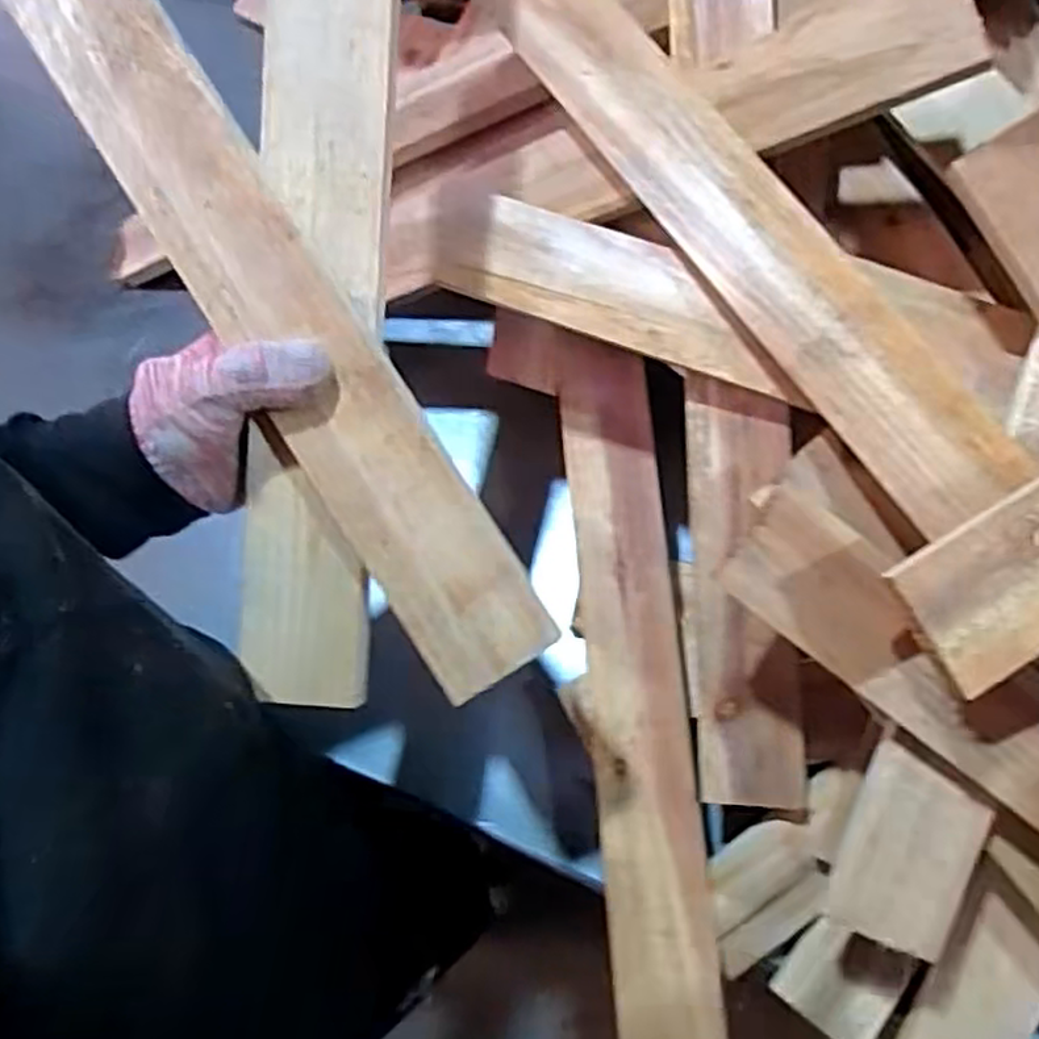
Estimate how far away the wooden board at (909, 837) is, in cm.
43.2
